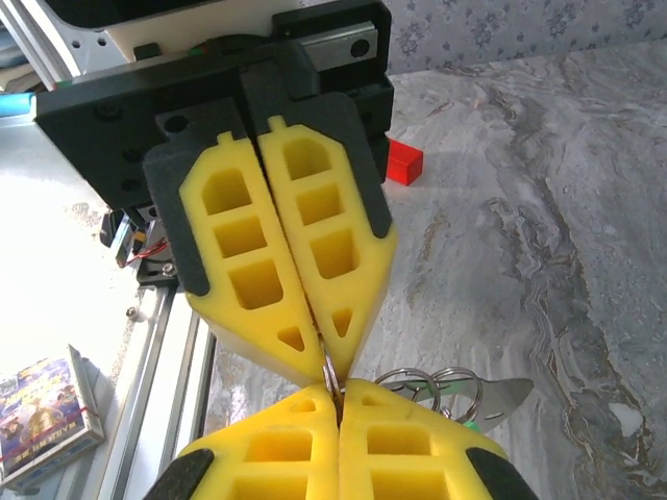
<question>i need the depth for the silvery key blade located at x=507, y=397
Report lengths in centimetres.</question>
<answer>27.8 cm.</answer>
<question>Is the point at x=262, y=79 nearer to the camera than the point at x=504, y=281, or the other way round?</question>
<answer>The point at x=262, y=79.</answer>
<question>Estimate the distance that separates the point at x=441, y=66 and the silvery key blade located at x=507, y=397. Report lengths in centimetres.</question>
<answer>56.1 cm.</answer>
